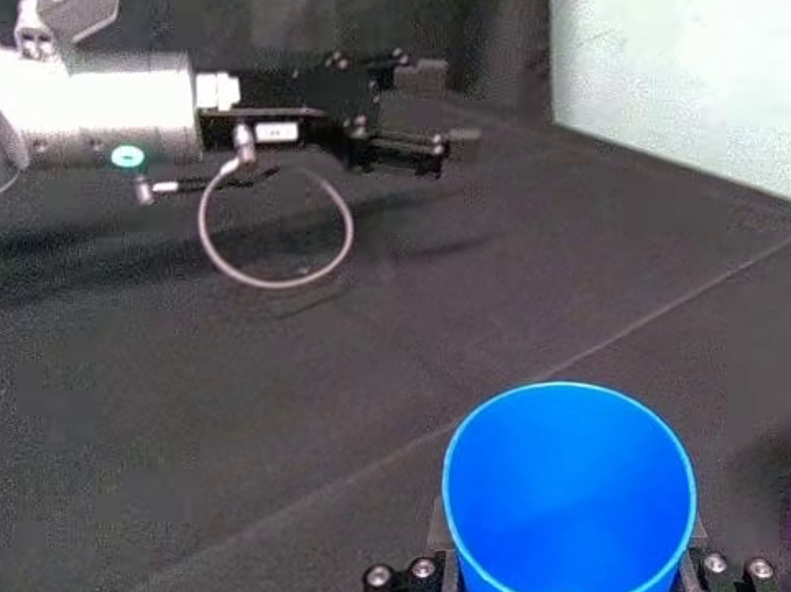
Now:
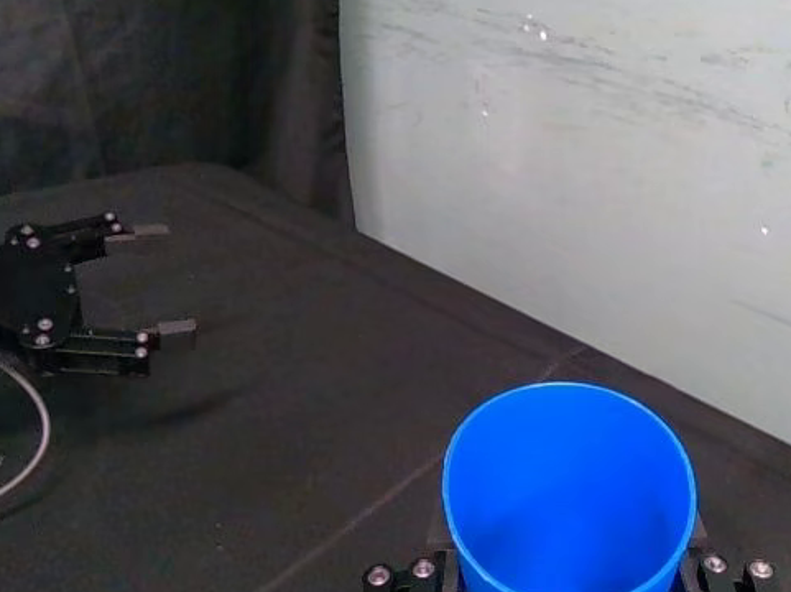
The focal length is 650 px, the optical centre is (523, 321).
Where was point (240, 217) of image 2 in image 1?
[467, 119]
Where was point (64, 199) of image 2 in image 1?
hidden
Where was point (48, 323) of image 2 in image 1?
[363, 119]
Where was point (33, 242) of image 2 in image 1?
[343, 63]
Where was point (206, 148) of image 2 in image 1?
hidden
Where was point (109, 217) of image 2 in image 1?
[397, 52]
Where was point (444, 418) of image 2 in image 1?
[694, 260]
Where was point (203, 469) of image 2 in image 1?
[472, 283]
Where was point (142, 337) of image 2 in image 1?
[437, 139]
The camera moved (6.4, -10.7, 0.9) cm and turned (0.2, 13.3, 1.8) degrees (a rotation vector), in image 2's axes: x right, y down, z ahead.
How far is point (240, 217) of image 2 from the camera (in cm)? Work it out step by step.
In image 1: (467, 119)
Lens distortion: small
Without the rotation = (467, 119) rotated by (-0.2, -13.3, -1.8) degrees = (302, 116)
Shift in y = 116 - 217 = -101 px
Pixels from centre = 116 - 321 = -205 px
Depth = (focal length * move down - pixels from centre * move ahead) / shift = (650 * (-10.7) - (-205) * 0.9) / (-101) = (-6955 - (-184.5)) / (-101) = -6770.5 / (-101) = 67.0 cm
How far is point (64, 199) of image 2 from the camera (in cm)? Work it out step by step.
In image 1: hidden, so can't triangulate
Estimated depth ≈ 67.1 cm
